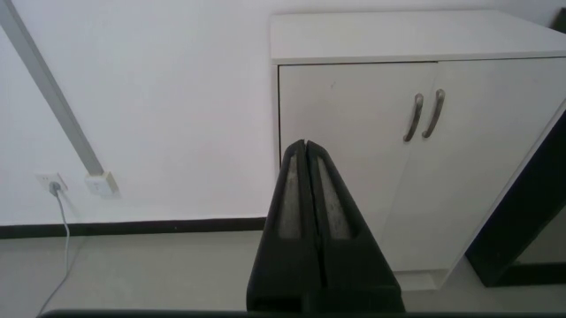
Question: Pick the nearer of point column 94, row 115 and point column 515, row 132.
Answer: Looks like point column 515, row 132.

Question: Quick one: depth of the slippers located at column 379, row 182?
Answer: I can't spot any slippers.

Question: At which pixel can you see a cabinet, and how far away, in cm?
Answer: column 371, row 159, 50.2 centimetres

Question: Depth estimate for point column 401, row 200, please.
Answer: Roughly 57.8 centimetres.

